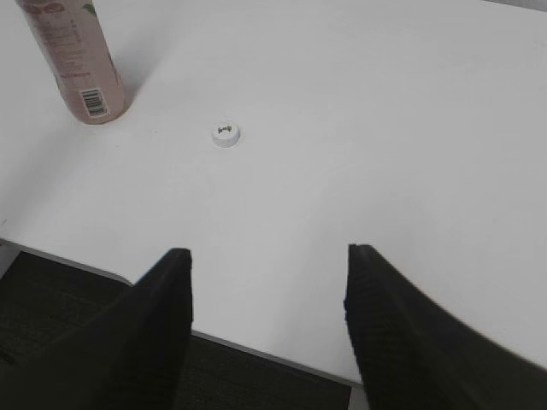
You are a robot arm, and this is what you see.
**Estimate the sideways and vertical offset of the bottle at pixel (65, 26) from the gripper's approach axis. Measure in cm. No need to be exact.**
Move 18 centimetres left and 5 centimetres up.

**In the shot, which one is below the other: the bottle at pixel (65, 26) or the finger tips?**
In the shot, the finger tips are below the bottle at pixel (65, 26).

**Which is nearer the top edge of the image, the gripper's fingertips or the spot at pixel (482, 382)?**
The gripper's fingertips are closer to the top edge than the spot at pixel (482, 382).

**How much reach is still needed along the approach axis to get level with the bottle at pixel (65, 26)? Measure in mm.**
The bottle at pixel (65, 26): 324 millimetres.

